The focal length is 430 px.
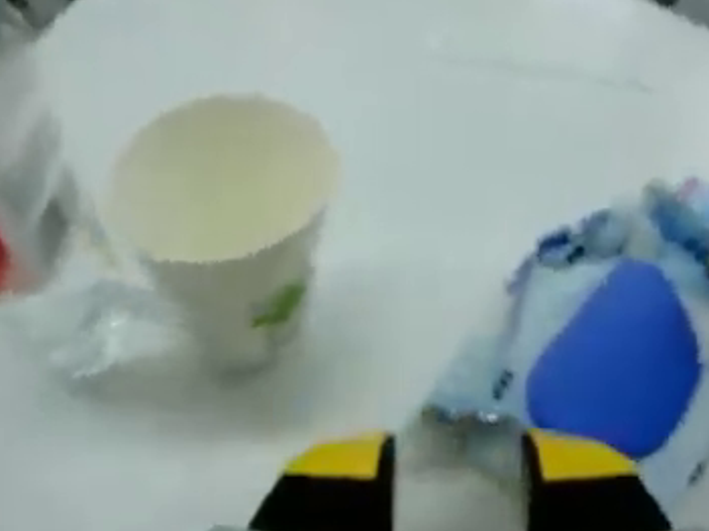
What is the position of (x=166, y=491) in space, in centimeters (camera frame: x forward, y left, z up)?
(13.1, 7.3, -8.0)

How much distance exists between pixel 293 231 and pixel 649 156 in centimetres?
31.9

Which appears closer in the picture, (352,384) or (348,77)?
(352,384)

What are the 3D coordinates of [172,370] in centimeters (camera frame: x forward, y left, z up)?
(16.0, 7.5, -4.1)

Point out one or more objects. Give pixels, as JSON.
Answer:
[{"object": "paper cup", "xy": [229, 239]}]

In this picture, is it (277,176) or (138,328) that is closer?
(277,176)

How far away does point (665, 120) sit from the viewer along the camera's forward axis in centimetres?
33.2

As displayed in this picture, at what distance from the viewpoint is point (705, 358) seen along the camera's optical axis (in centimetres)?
15.2

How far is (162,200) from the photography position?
4.36 inches

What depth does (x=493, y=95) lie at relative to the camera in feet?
0.99

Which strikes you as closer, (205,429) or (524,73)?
(205,429)

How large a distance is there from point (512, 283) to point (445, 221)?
49 millimetres

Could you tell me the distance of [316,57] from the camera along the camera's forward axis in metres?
0.32

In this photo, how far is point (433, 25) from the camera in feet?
1.26

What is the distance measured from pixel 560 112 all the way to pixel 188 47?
0.32 meters

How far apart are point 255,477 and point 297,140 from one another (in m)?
0.11

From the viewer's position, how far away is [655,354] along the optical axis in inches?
5.90

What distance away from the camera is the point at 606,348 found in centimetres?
15.3
